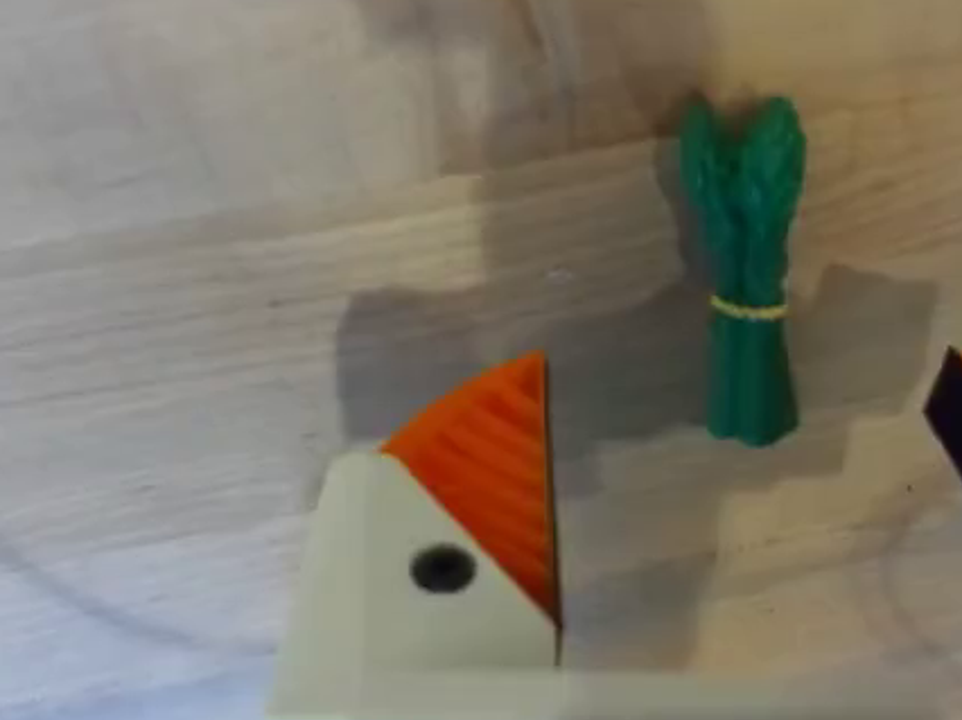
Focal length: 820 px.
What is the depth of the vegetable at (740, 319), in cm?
23.5
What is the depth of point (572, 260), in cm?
23.5
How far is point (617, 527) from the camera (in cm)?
27.5
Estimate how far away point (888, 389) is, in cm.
27.1
